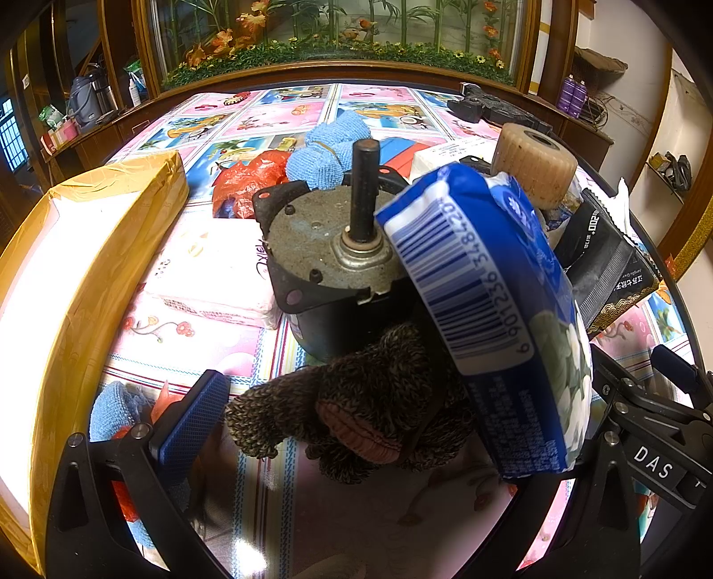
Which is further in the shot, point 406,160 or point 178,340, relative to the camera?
point 406,160

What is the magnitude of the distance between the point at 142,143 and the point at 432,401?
0.49 m

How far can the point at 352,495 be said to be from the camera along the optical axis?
84 millimetres

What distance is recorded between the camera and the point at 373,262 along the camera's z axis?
0.08m

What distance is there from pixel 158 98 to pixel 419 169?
1452 mm

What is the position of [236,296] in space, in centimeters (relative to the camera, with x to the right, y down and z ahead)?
(-4.6, 0.2, 11.3)

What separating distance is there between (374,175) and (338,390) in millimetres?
55

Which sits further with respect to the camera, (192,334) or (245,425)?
(192,334)

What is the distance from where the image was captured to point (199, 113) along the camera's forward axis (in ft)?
1.21

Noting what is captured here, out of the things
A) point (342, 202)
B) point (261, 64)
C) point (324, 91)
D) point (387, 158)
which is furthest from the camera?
point (261, 64)

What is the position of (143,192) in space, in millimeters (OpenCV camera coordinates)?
(-129, -65, 135)

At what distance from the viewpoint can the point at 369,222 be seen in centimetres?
7.4

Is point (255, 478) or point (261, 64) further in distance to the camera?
point (261, 64)

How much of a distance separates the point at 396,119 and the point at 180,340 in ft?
1.11

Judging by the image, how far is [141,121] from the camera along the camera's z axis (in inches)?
35.15

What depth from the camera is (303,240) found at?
8.6 cm

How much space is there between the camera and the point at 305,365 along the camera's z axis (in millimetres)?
117

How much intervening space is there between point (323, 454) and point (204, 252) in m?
0.11

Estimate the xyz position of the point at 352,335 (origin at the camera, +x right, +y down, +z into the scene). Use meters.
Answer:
(0.003, 0.014, 0.088)

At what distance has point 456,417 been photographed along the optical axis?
0.07 metres

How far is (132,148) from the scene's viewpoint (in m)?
0.29

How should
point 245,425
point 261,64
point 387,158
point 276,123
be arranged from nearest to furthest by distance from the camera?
point 245,425 < point 387,158 < point 276,123 < point 261,64

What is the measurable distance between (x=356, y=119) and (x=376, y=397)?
148 millimetres
